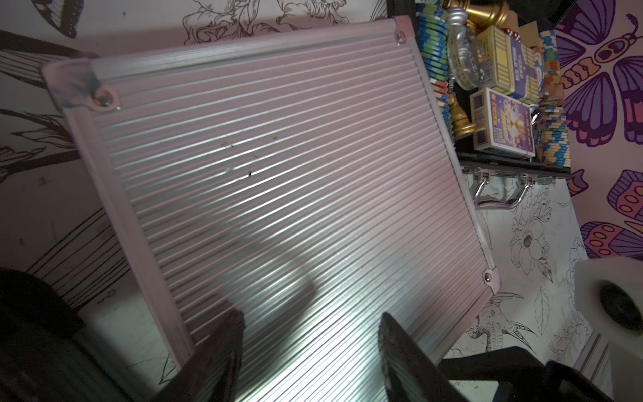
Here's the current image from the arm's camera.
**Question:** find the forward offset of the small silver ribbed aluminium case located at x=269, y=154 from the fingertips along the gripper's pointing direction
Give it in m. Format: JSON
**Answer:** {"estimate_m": 0.047}

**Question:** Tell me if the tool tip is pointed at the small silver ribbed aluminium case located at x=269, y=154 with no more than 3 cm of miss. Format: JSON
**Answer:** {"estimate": false}

